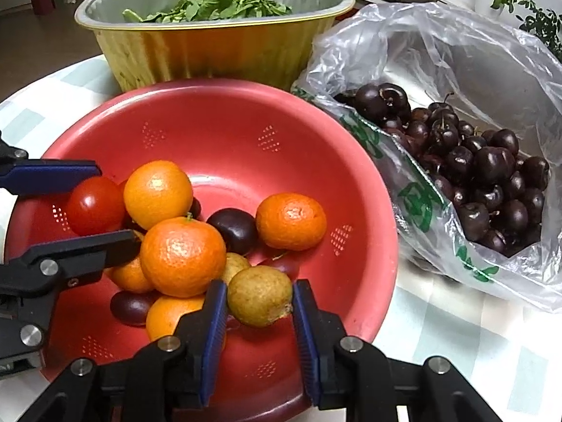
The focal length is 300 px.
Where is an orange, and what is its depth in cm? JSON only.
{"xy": [183, 252], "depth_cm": 11.6}
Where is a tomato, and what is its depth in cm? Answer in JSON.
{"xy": [94, 208], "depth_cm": 12.5}
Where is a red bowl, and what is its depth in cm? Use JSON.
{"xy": [245, 140], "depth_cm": 19.2}
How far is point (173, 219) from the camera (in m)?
0.127
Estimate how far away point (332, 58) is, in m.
0.166
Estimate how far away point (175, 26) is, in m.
0.136
